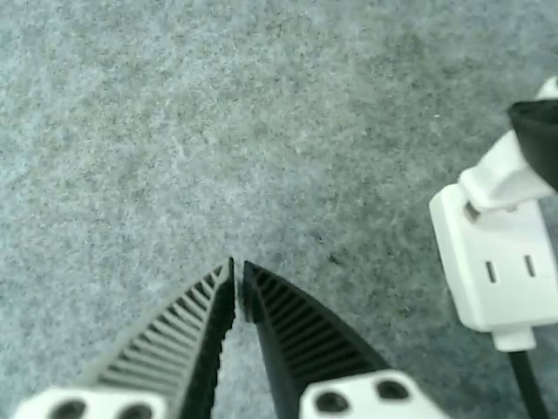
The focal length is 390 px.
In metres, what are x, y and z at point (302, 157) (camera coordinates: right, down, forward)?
(0.011, -0.021, 0.163)

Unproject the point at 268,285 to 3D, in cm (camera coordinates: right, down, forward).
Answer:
(-0.2, 2.1, 10.7)

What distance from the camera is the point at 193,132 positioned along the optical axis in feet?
0.567

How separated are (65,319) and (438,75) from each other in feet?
0.604

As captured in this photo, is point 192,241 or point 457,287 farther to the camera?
point 192,241

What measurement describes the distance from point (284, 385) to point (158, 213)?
0.109 meters

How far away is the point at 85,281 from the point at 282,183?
93 millimetres

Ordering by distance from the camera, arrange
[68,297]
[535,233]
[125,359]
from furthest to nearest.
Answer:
[68,297]
[535,233]
[125,359]

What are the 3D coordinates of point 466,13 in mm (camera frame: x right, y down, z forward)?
(79, -81, 164)

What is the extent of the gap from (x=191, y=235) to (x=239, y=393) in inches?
2.53

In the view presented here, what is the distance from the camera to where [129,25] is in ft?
0.614

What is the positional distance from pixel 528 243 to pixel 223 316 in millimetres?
98

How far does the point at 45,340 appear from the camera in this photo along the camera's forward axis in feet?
0.542

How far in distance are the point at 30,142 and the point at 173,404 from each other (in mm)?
162

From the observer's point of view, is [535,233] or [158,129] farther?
[158,129]

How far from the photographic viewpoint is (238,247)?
161 mm

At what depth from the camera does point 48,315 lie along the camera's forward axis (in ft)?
0.548

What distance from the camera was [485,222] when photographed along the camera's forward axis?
0.129 metres

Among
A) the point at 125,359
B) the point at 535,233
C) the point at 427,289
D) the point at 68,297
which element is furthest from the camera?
the point at 68,297

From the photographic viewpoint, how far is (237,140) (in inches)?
6.64

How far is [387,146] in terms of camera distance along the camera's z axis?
6.26 inches

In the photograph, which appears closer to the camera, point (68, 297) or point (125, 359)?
point (125, 359)

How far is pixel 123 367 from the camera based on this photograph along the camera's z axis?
82 millimetres
